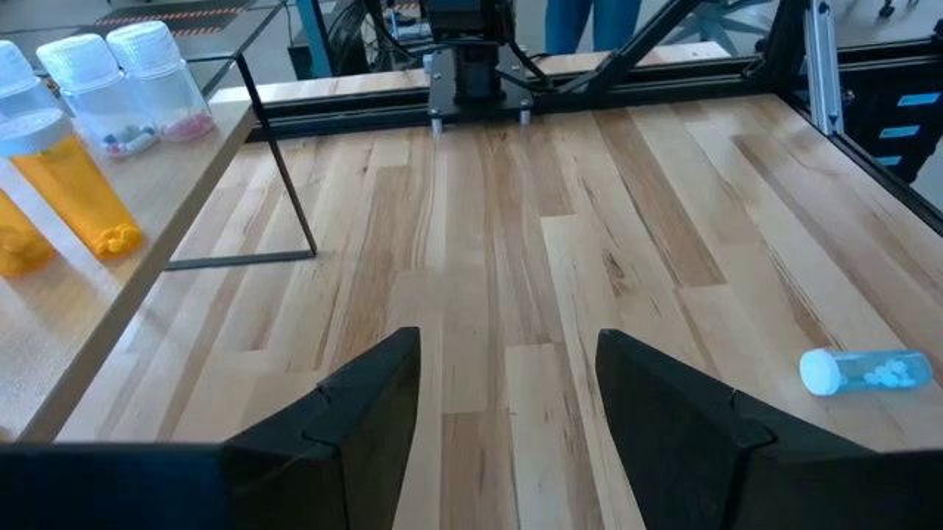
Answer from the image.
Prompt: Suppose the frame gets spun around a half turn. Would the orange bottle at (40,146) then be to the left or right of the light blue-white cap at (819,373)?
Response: right

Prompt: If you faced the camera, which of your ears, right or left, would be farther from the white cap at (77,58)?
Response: left

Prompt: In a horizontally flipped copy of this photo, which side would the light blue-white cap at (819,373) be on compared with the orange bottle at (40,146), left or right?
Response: left

